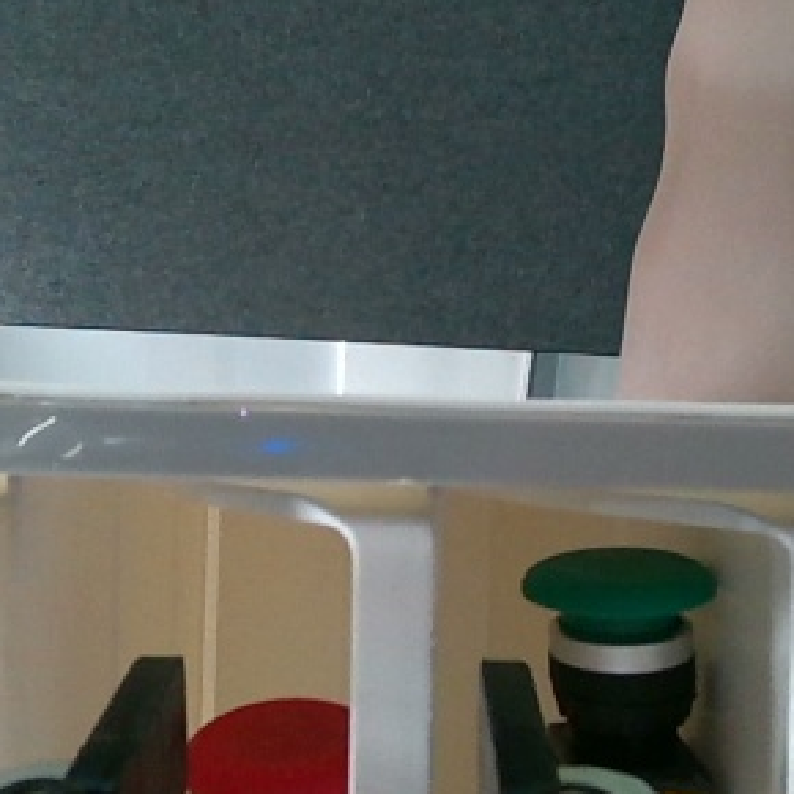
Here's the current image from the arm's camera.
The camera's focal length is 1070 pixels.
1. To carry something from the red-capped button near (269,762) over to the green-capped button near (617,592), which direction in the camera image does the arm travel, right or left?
right
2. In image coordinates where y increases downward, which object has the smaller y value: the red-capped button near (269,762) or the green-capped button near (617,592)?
the green-capped button
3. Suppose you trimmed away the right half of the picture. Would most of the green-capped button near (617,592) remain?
no
